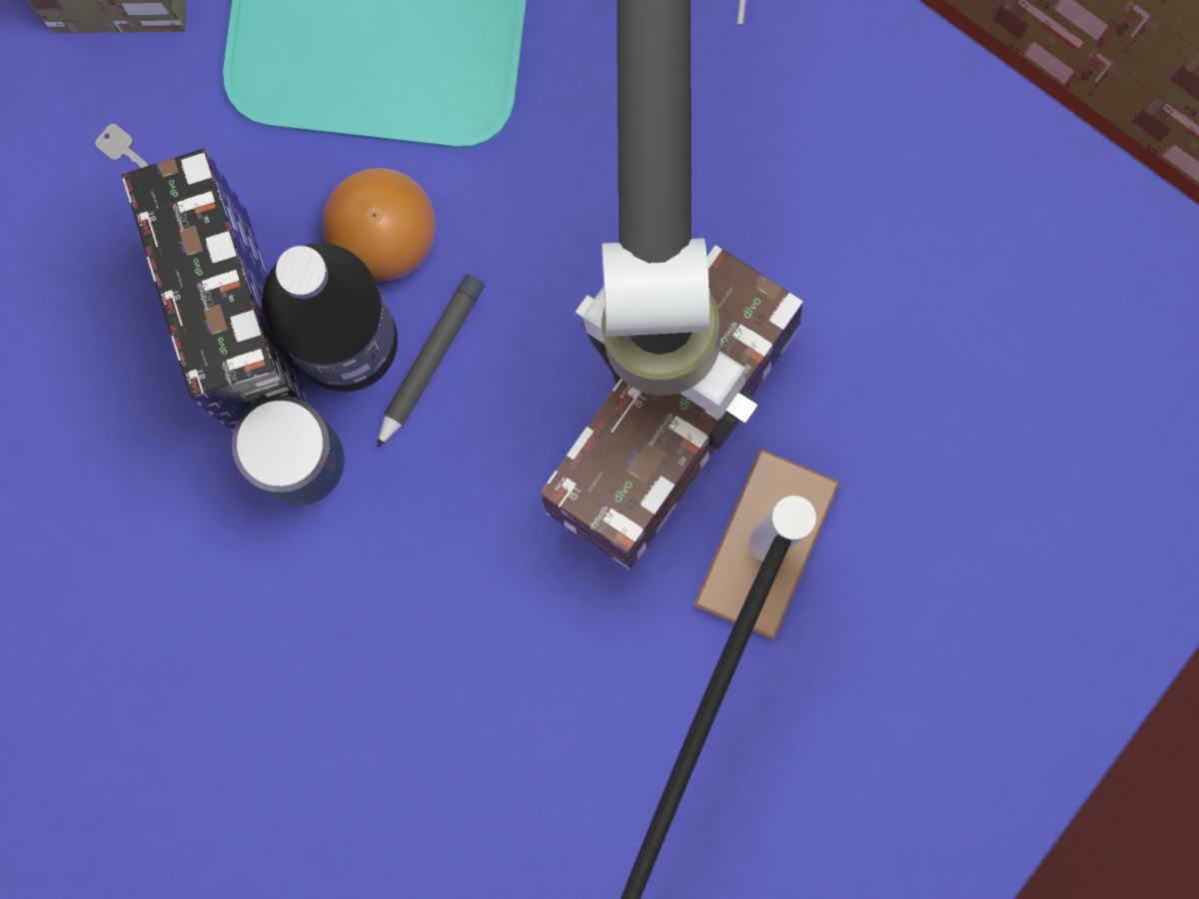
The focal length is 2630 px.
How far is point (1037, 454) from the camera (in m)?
1.905
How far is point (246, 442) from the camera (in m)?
1.781
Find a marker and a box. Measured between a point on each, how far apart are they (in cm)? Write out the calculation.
Marker: pixel (430, 356), depth: about 189.4 cm
Box: pixel (210, 285), depth: about 170.2 cm
Offset in the image plane: about 13.6 cm
Depth offset = 189.4 - 170.2 = 19.2 cm
Straight-line distance = sqrt(offset in the image plane^2 + depth offset^2) = sqrt(13.6^2 + 19.2^2) = 23.5 cm
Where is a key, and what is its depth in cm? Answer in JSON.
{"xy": [118, 145], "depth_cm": 192.2}
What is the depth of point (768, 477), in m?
1.887
